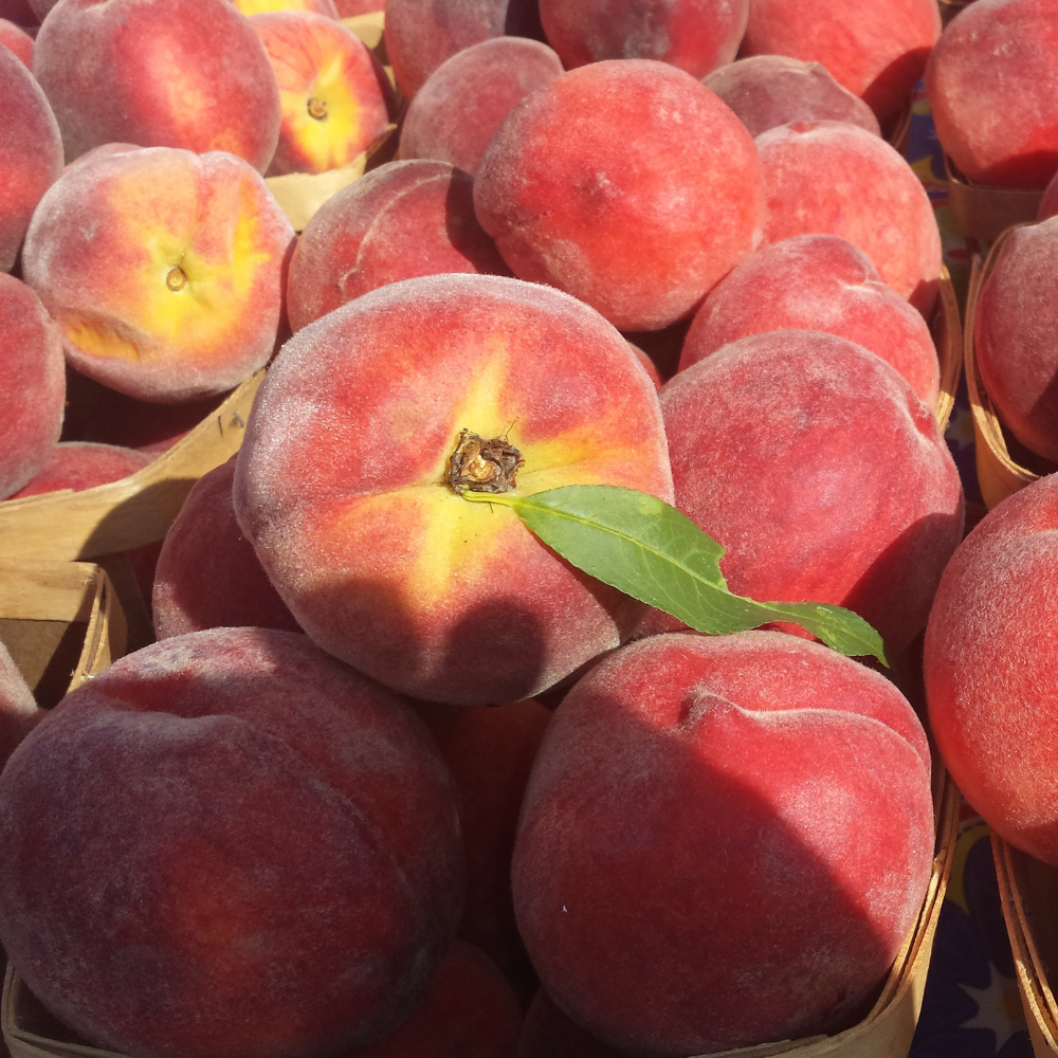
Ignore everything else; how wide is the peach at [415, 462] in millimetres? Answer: The peach at [415, 462]: about 74 millimetres.
